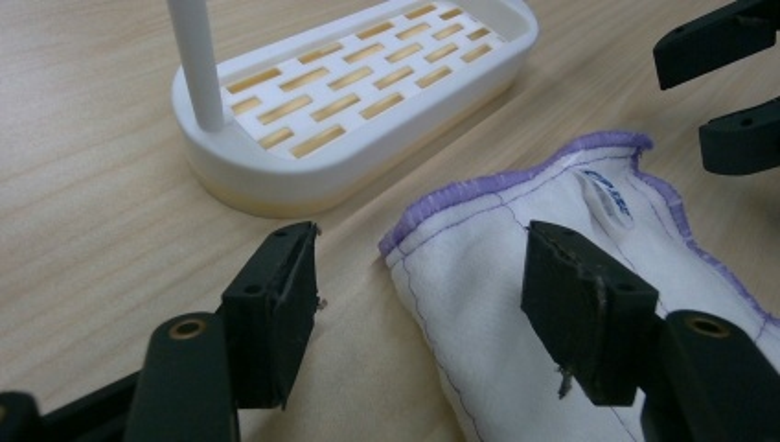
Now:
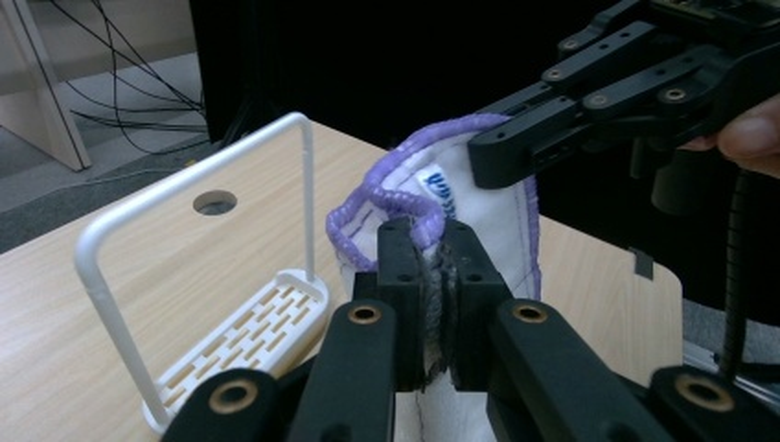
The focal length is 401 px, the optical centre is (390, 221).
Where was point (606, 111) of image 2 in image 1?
moved
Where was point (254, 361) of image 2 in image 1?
[395, 95]
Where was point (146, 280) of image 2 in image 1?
out of view
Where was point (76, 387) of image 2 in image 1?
[56, 53]
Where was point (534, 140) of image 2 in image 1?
moved
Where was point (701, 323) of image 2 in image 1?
out of view
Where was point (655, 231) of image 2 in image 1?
out of view
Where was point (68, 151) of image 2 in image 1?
out of view
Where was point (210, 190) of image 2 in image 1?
out of view
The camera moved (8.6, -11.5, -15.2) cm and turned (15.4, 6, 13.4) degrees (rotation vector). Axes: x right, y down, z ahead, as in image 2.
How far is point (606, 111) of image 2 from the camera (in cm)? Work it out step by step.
Same point in image 1: it moved, so can't triangulate
Depth ≈ 13.7 cm
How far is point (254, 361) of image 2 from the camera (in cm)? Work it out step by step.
Same point in image 1: (395, 95)
Lens distortion: small
With the camera's turn undone = (395, 95) rotated by (-15.4, -6, -13.4) degrees = (338, 212)
Parallax in y = 212 - 361 = -149 px
Pixels from centre = 212 - 221 = -9 px
Depth = (focal length × move down - pixels from centre × move ahead) / parallax = (401 × (-11.5) - (-9) × (-15.2)) / (-149) = (-4611.5 - 136.8) / (-149) = -4748.3 / (-149) = 31.9 cm
